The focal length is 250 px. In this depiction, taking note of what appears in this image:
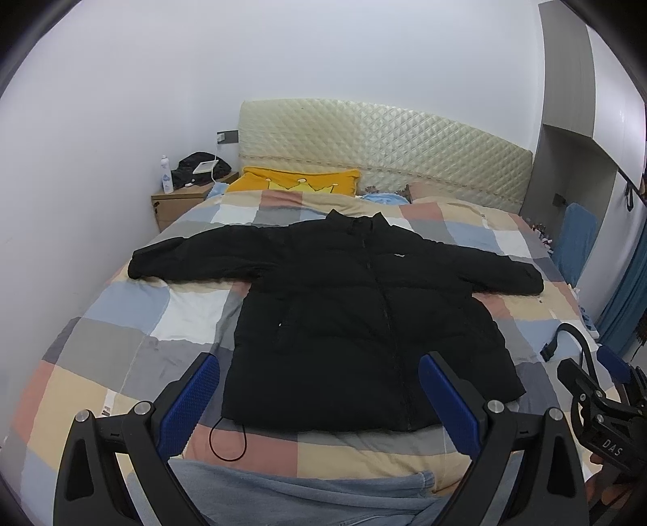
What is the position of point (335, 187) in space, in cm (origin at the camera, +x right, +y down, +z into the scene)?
(6.3, -42.9, 106.3)

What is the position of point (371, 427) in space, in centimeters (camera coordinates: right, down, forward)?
(7.5, 21.6, 31.9)

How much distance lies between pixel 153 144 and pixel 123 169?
0.270 m

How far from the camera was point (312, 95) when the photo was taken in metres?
1.084

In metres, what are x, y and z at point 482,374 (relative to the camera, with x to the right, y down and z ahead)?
(0.291, 0.167, 0.358)

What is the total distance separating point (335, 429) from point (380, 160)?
125.4 centimetres

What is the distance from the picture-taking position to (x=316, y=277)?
0.584 m

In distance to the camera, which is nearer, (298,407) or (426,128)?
(298,407)

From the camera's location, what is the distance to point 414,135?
1068mm

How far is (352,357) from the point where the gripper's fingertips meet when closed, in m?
0.292

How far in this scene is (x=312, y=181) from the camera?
1.120m

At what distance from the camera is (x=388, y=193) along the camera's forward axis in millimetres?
1216

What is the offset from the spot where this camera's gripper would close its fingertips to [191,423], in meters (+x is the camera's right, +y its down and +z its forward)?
(-0.050, 0.020, -0.055)

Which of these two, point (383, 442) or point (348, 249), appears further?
point (348, 249)

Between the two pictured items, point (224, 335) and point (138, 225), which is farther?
point (138, 225)

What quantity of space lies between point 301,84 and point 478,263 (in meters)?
1.254

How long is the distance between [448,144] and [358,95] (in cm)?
55.0

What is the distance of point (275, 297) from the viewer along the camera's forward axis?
1.734 feet

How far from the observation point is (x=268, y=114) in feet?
3.647

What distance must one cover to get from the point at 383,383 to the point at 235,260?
18.04 inches

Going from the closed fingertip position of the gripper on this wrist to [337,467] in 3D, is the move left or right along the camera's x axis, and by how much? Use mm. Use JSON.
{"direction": "right", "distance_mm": 25}

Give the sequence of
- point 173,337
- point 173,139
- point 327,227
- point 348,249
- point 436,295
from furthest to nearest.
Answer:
point 173,139 > point 327,227 > point 348,249 > point 436,295 > point 173,337

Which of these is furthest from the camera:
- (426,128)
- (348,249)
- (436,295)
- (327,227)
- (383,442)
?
(426,128)

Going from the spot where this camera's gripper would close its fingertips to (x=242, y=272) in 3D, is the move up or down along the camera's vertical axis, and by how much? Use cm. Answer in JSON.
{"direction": "up", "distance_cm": 6.0}

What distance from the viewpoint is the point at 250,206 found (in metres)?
0.985

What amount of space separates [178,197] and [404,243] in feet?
3.821

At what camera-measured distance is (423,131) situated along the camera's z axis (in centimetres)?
104.3
